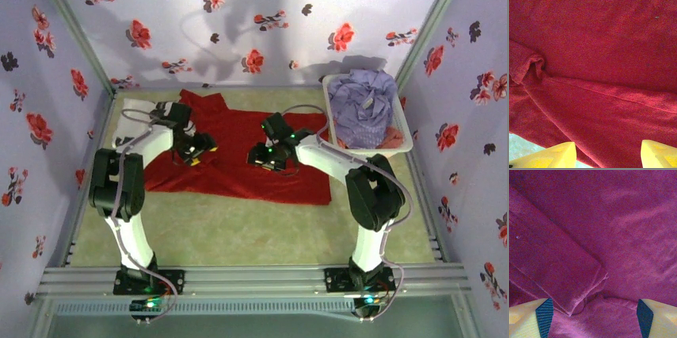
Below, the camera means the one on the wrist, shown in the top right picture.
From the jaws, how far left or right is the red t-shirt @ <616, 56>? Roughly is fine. right 1 cm
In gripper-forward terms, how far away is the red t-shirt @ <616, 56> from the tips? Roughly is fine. approximately 9 cm
